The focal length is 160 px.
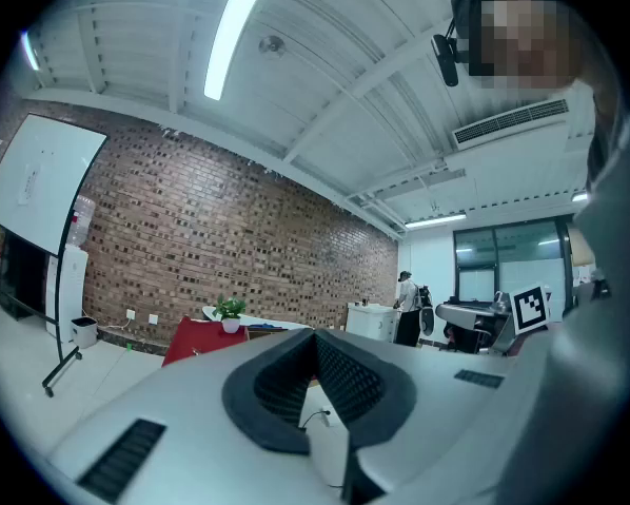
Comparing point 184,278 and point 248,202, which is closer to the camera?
point 184,278

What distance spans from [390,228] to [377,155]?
2.24 m

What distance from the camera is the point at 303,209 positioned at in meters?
2.47

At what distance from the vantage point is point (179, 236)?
1.43 meters

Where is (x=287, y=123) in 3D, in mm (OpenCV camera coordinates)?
(-389, -1802, 1838)

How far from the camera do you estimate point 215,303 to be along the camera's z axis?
1.62 m

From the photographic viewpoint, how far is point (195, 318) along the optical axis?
1466mm

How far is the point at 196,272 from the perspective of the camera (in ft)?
4.99

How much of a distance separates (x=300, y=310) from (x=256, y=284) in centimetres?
79.3

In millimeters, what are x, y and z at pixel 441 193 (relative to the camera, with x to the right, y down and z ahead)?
(2591, -1180, 2630)

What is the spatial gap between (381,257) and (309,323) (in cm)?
242.9

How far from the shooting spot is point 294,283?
2.27 m

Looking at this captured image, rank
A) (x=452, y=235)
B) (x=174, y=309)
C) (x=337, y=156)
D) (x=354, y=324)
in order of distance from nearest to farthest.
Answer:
(x=174, y=309), (x=337, y=156), (x=354, y=324), (x=452, y=235)

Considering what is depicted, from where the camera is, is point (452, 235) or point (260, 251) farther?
point (452, 235)

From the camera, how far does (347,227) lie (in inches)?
120.45

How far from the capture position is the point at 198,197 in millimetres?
1567

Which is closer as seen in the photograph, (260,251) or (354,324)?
(260,251)

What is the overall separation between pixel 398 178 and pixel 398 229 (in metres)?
2.48

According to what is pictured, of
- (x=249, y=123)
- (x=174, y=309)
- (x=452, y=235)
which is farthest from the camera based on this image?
(x=452, y=235)

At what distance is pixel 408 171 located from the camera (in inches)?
80.93

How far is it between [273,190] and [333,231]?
125.4 centimetres

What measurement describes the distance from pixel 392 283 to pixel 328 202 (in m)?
2.81

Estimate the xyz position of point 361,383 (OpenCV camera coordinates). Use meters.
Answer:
(0.028, 0.079, 0.080)
